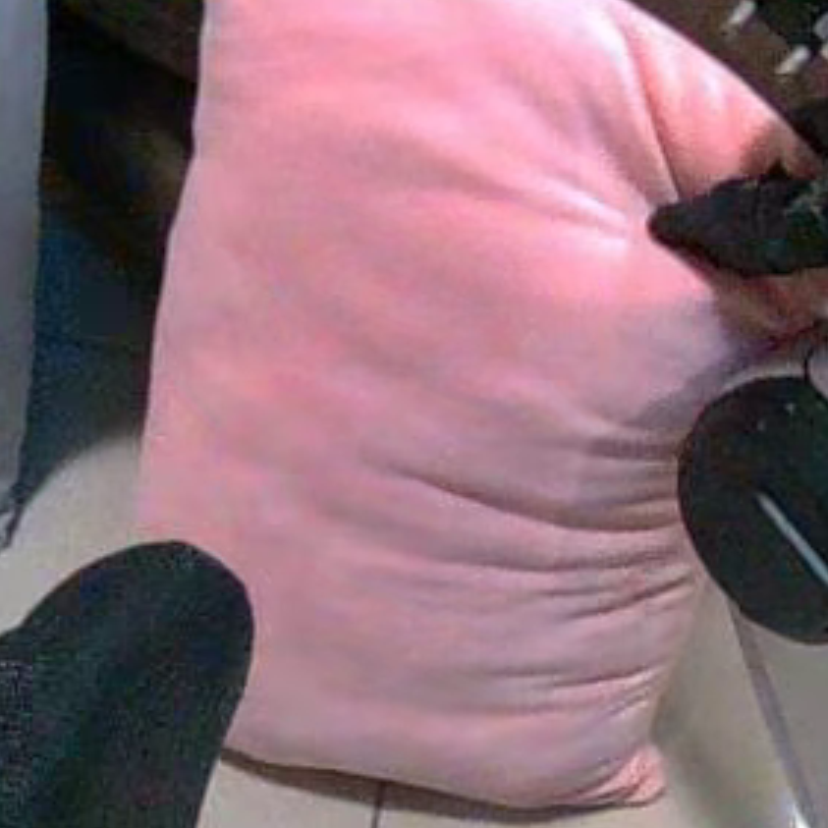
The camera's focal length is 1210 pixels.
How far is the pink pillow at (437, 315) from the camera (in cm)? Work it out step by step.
Physical size: about 21.9 cm
Endpoints: (165, 285), (757, 351)
Apparent size = sqrt((757 - 165)^2 + (351 - 285)^2) = 596 px
Distance = focal length * physical size / apparent size = 1210 * 21.9 / 596 = 44.5 cm
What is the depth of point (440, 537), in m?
0.466
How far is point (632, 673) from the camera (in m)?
0.556
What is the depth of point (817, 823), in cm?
51.4
